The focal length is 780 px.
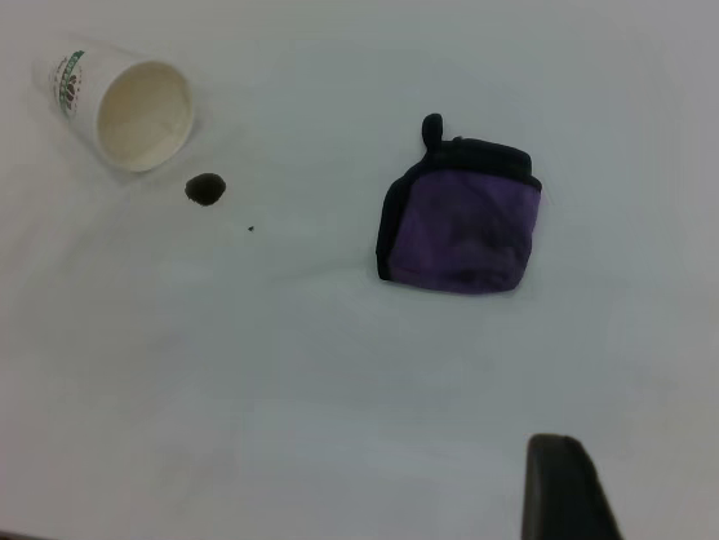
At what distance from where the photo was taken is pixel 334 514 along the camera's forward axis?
0.469 metres

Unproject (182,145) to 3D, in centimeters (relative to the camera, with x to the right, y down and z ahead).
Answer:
(-14.3, -10.1, 64.1)

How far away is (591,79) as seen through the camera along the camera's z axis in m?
0.652

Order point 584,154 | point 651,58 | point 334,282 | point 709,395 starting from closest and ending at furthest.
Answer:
1. point 709,395
2. point 334,282
3. point 584,154
4. point 651,58

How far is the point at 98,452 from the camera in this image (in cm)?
50.1

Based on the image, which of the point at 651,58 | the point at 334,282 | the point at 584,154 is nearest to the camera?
the point at 334,282

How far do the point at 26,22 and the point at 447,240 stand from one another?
1.515ft

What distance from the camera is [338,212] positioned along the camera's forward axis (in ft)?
1.949

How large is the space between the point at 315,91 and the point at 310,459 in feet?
1.057

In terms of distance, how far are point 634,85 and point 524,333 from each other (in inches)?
10.01

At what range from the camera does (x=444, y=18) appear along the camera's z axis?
705 millimetres

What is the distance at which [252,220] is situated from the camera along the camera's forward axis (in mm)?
596

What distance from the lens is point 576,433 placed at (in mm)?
488

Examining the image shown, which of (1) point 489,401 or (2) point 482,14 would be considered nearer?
(1) point 489,401

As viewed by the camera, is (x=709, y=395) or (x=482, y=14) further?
(x=482, y=14)

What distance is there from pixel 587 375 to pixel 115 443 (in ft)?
1.003

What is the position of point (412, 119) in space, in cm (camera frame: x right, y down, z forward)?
(4.3, -12.3, 64.1)

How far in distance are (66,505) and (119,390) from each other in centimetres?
7.8

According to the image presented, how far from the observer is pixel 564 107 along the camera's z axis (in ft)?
2.090

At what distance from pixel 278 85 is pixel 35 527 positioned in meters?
0.388

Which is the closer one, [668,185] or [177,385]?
[177,385]

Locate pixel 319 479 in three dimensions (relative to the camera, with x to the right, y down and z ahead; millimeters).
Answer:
(-24, 129, 481)

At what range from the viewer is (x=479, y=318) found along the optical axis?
0.536 meters
